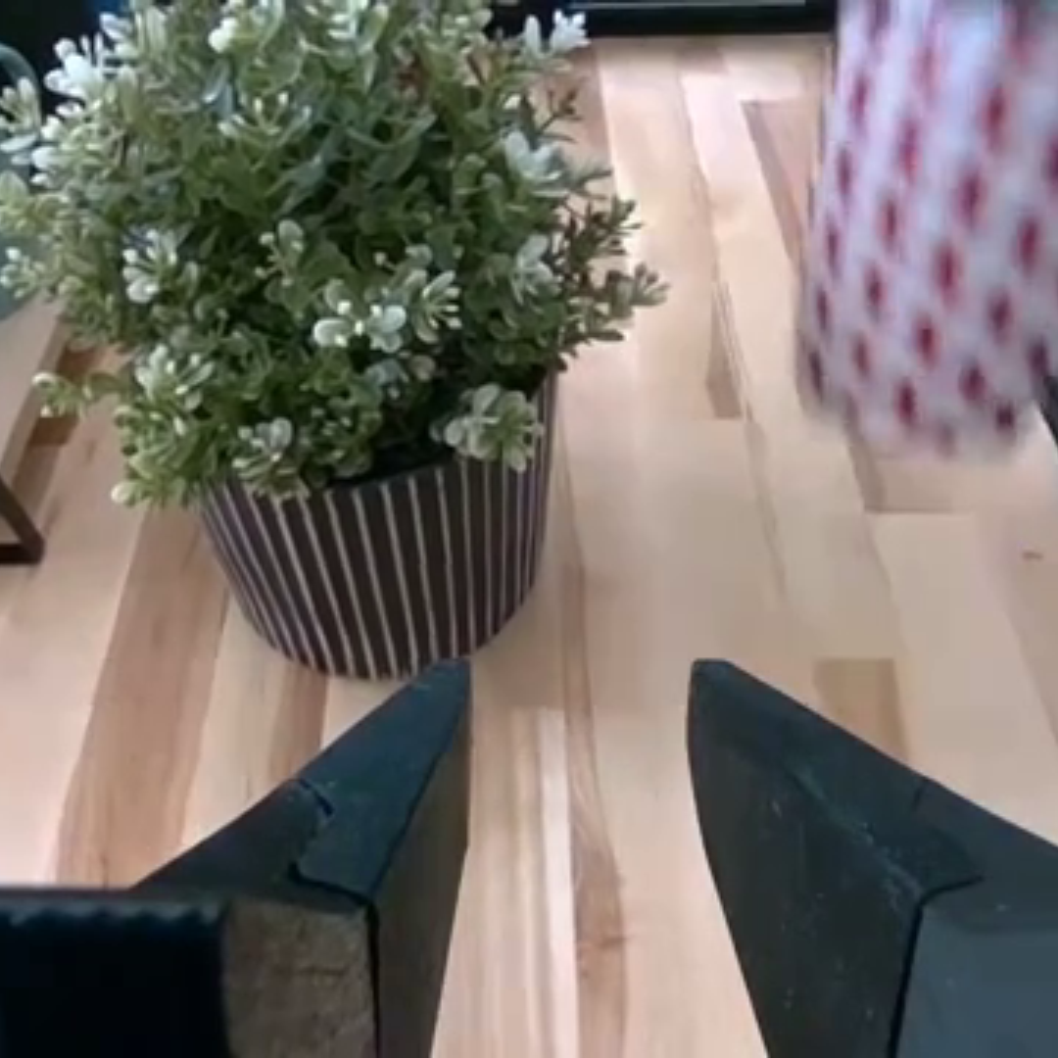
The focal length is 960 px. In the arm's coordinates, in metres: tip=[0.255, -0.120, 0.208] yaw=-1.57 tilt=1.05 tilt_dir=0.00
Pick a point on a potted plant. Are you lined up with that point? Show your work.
Potted plant: pixel (321, 295)
Going straight down, the gripper lands: below the picture
Gap right in the picture ≈ -0.053 m
Gap up in the picture ≈ 0.126 m
Picture right, in the arm's axes = (cos(yaw), sin(yaw)) = (cos(-1.57), sin(-1.57)) = (0.001, -1.000)
Picture up, in the arm's axes = (-sin(yaw), cos(yaw)) = (1.000, 0.001)
Move = gap right × picture right + gap up × picture up = -0.053 × (0.001, -1.000) + 0.126 × (1.000, 0.001) = (0.126, 0.053) m
New position = tip + move = (0.255, -0.120) + (0.126, 0.053) = (0.381, -0.067) m
Length of the move = √(0.126² + 0.053²) = 0.137 m
Lined up (within 0.02 m)? 0.137 ≥ 0.02, so no
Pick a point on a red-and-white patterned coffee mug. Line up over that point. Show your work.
Red-and-white patterned coffee mug: pixel (971, 204)
Going straight down, the gripper lands: below the picture
Gap right in the picture ≈ 0.099 m
Gap up in the picture ≈ 0.147 m
Picture right, in the arm's axes = (cos(yaw), sin(yaw)) = (cos(-1.57), sin(-1.57)) = (0.001, -1.000)
Picture up, in the arm's axes = (-sin(yaw), cos(yaw)) = (1.000, 0.001)
Move = gap right × picture right + gap up × picture up = 0.099 × (0.001, -1.000) + 0.147 × (1.000, 0.001) = (0.147, -0.099) m
New position = tip + move = (0.255, -0.120) + (0.147, -0.099) = (0.402, -0.219) m
Length of the move = √(0.147² + (-0.099)²) = 0.177 m
Lined up already (within 0.02 m)? 0.177 ≥ 0.02, so no
